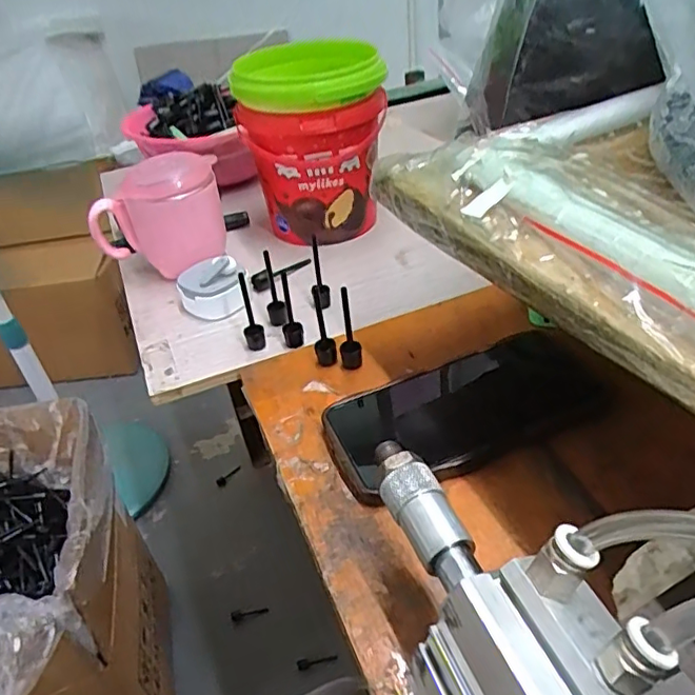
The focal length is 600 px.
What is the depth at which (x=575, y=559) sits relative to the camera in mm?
179

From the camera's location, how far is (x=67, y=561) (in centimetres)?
62.9

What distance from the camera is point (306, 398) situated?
402 mm

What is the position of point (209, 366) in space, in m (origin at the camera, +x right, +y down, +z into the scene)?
(-0.103, 0.015, 0.446)

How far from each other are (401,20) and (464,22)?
41.85 inches

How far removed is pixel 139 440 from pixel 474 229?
1.226 metres

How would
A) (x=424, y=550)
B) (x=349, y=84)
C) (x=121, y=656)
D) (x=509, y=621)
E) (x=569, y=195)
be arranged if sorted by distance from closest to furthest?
(x=509, y=621) → (x=424, y=550) → (x=569, y=195) → (x=349, y=84) → (x=121, y=656)

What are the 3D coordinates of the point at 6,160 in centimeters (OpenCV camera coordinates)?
(-86.8, -47.6, 152.2)

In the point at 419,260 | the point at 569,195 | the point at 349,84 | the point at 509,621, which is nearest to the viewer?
the point at 509,621

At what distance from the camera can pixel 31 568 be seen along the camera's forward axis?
2.524ft

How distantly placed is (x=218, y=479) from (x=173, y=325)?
85.9 centimetres

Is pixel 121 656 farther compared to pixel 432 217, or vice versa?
pixel 121 656

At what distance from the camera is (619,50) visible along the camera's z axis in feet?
1.304

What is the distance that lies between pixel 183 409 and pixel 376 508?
113.7cm

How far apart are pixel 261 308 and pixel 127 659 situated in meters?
0.543

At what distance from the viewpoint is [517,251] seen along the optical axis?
0.265 metres

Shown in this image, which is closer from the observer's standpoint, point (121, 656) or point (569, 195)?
point (569, 195)

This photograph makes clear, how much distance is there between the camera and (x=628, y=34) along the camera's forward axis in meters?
0.391

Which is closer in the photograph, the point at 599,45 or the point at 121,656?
the point at 599,45

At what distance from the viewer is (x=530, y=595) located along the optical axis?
184 mm

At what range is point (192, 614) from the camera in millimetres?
1045

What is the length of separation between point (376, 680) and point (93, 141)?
51.90 inches

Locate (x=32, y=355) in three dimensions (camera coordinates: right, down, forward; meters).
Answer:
(-0.581, 0.015, 1.100)
